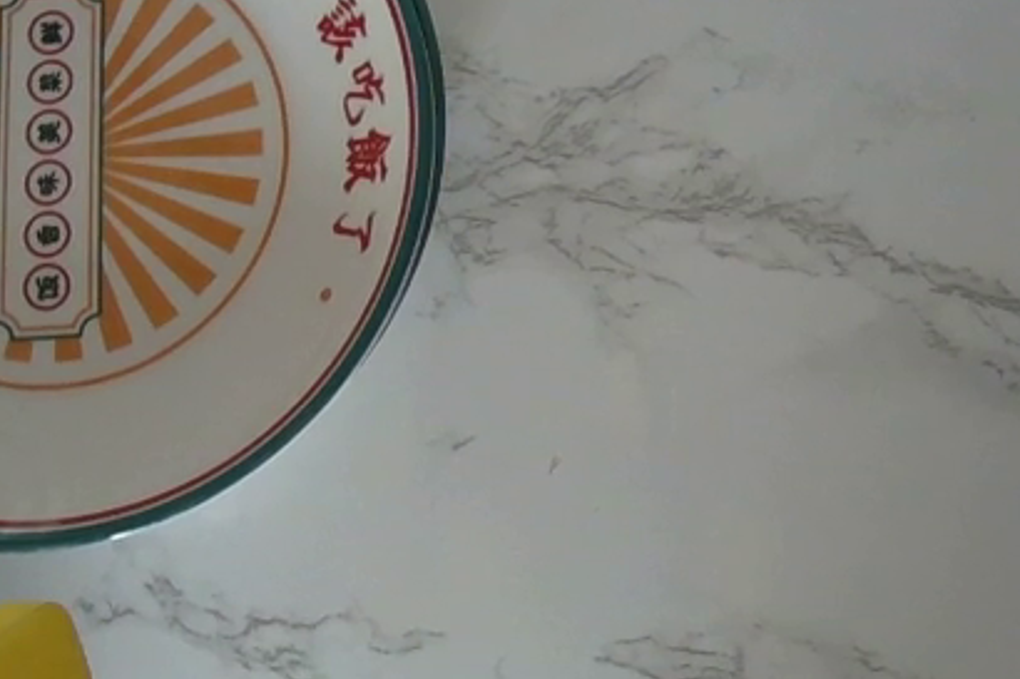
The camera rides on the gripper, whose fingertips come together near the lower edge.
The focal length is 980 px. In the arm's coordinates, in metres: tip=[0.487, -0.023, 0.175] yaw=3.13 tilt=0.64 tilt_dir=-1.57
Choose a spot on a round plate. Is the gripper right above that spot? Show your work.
Round plate: pixel (108, 78)
Spot straight below the gripper: (586, 554)
Offset right in the image ≈ -0.129 m
Offset up in the image ≈ 0.126 m
Image right, in the arm's axes = (cos(yaw), sin(yaw)) = (cos(3.13), sin(3.13)) = (-1.000, 0.012)
Image up, in the arm's axes = (-sin(yaw), cos(yaw)) = (-0.012, -1.000)
Move = offset right · image right + offset up · image up = -0.129 · (-1.000, 0.012) + 0.126 · (-0.012, -1.000) = (0.127, -0.128) m
Target = tip + move = (0.487, -0.023) + (0.127, -0.128) = (0.614, -0.151) m
Distance to move = √(0.127² + (-0.128)²) = 0.180 m
Lined up (within 0.02 m)? 0.180 ≥ 0.02, so no
